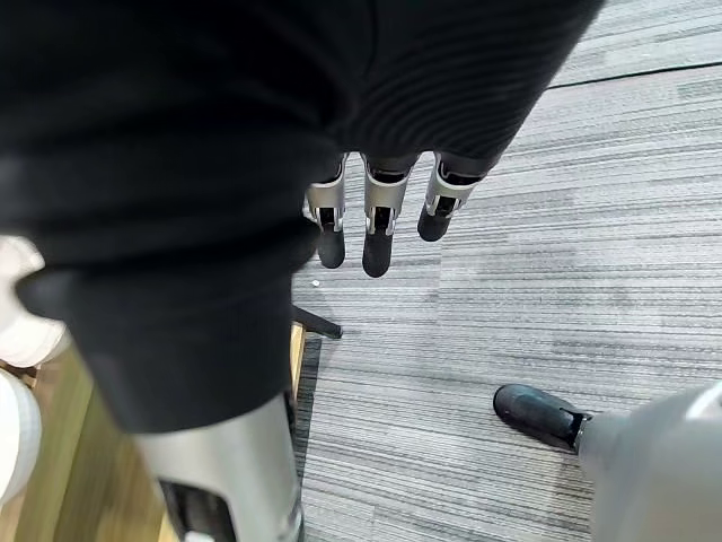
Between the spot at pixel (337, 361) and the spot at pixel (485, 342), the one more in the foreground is the spot at pixel (485, 342).
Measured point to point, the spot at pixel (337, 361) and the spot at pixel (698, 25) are 0.88m apart.
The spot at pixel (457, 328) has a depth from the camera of 0.60m.
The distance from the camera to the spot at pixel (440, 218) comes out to 0.16m.
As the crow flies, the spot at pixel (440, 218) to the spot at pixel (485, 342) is 0.47m.
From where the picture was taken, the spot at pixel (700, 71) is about 0.55m away.
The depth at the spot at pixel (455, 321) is 0.60m.
